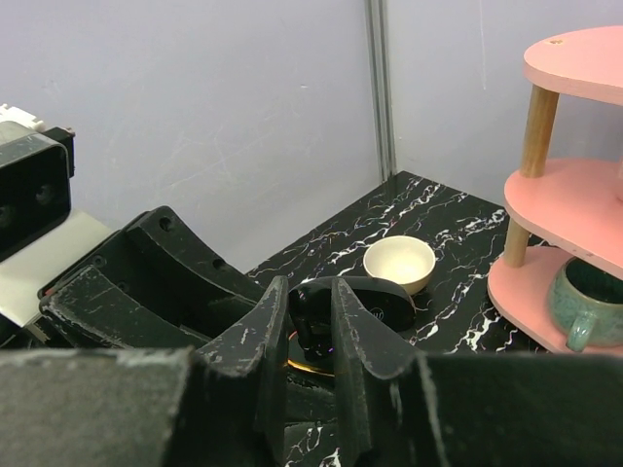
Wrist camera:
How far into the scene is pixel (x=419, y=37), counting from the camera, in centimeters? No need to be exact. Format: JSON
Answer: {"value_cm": 71}
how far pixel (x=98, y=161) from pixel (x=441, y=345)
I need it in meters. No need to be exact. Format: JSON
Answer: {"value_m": 0.57}
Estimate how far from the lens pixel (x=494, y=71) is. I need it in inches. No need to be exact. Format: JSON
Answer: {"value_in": 25}
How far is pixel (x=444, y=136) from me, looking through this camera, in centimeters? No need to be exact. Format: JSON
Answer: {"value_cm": 79}
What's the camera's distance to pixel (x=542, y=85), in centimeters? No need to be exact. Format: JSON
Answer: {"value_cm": 37}
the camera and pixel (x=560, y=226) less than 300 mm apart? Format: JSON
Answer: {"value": false}
